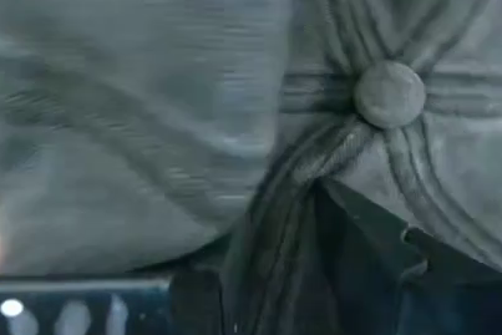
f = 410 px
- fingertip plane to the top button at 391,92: 0.2 in
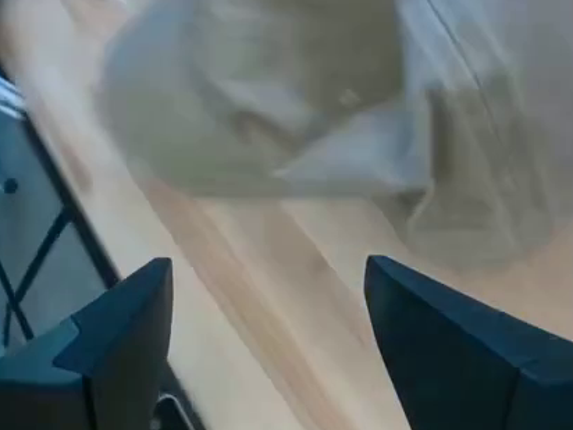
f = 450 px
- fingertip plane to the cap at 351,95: 5.6 in
